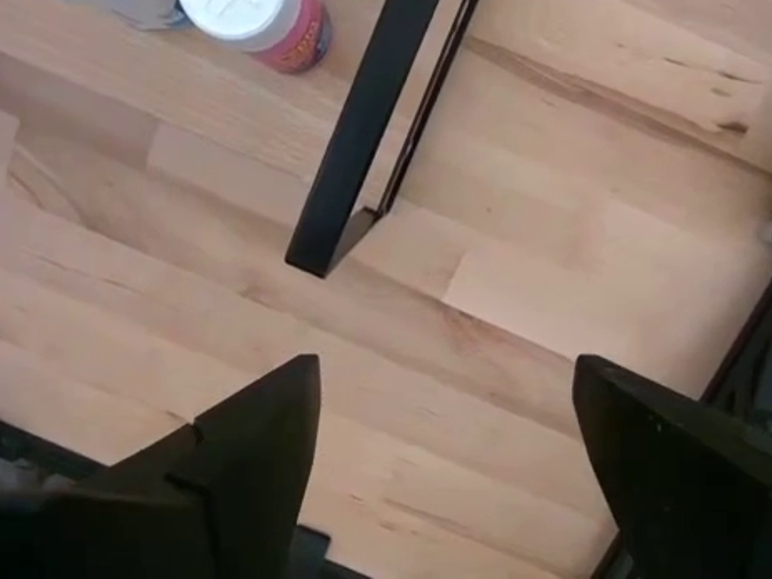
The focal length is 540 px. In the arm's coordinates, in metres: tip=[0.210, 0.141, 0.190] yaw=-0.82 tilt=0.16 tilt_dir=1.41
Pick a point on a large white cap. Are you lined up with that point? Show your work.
Large white cap: at (242, 10)
Spot straight below the gripper: (460, 234)
Offset right in the picture ≈ -0.074 m
Offset up in the picture ≈ 0.091 m
Picture right, in the arm's axes = (cos(yaw), sin(yaw)) = (cos(-0.82), sin(-0.82)) = (0.682, -0.731)
Picture up, in the arm's axes = (-sin(yaw), cos(yaw)) = (0.731, 0.682)
Move = offset right · picture right + offset up · picture up = -0.074 · (0.682, -0.731) + 0.091 · (0.731, 0.682) = (0.016, 0.116) m
Target = tip + move = (0.210, 0.141) + (0.016, 0.116) = (0.226, 0.257) m
Distance to move = √(0.016² + 0.116²) = 0.117 m
Lined up (within 0.02 m)? 0.117 ≥ 0.02, so no
